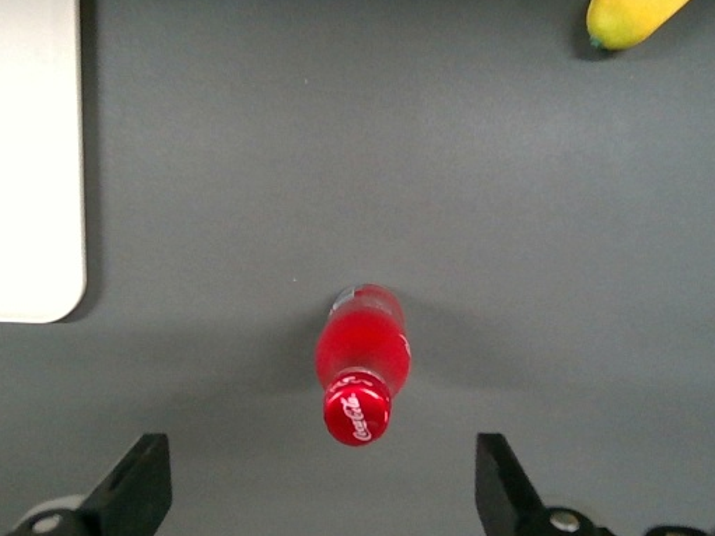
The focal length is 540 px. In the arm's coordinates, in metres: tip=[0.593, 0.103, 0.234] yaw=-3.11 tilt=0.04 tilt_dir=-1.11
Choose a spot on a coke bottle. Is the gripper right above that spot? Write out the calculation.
Coke bottle: at (361, 349)
Spot straight below the gripper: (333, 361)
Offset right in the picture ≈ 0.012 m
Offset up in the picture ≈ 0.002 m
Picture right, in the arm's axes = (cos(yaw), sin(yaw)) = (cos(-3.11), sin(-3.11)) = (-1.000, -0.032)
Picture up, in the arm's axes = (-sin(yaw), cos(yaw)) = (0.032, -1.000)
Move = offset right × picture right + offset up × picture up = 0.012 × (-1.000, -0.032) + 0.002 × (0.032, -1.000) = (-0.012, -0.002) m
Goal = tip + move = (0.593, 0.103) + (-0.012, -0.002) = (0.581, 0.101) m
Length of the move = √((-0.012)² + (-0.002)²) = 0.012 m
Lined up (within 0.02 m)? 0.012 < 0.02, so yes
